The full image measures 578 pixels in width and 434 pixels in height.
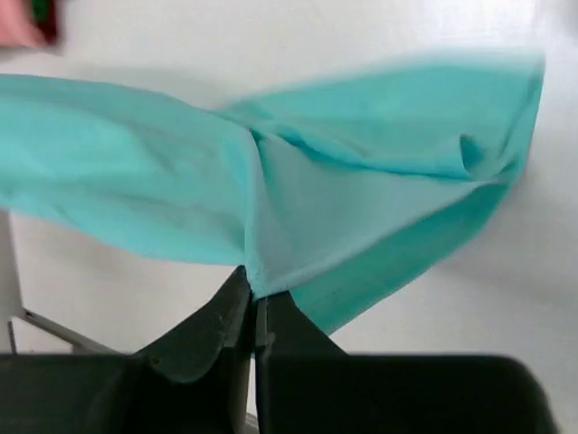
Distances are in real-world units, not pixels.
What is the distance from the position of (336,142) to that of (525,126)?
14.2 centimetres

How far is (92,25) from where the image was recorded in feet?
1.842

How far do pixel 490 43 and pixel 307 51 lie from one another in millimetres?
156

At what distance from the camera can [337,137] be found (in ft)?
1.264

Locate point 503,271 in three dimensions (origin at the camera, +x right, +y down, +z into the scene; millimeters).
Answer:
(173, 44, 366)

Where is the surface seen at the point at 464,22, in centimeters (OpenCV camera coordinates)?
(13.3, -14.7, 34.5)

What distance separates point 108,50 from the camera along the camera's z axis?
0.554 m

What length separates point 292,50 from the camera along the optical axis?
0.424m

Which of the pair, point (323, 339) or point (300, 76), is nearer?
point (323, 339)

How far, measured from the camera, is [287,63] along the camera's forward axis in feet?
1.410

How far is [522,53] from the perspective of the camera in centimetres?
32.9

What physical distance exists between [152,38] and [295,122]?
0.224m

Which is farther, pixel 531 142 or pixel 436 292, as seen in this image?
pixel 436 292

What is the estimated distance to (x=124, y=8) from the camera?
1.724ft

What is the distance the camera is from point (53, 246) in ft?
2.356

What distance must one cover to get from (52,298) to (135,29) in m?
0.486

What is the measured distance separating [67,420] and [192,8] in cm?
50.9

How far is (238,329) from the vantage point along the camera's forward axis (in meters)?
0.090

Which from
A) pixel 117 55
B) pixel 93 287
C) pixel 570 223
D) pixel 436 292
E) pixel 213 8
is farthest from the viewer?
pixel 93 287

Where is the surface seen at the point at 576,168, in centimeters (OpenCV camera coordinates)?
(20.6, -3.5, 32.6)

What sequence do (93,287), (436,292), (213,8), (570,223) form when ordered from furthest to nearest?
(93,287) > (213,8) > (436,292) > (570,223)

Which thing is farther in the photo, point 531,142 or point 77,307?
point 77,307

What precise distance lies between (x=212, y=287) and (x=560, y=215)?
37.1 cm
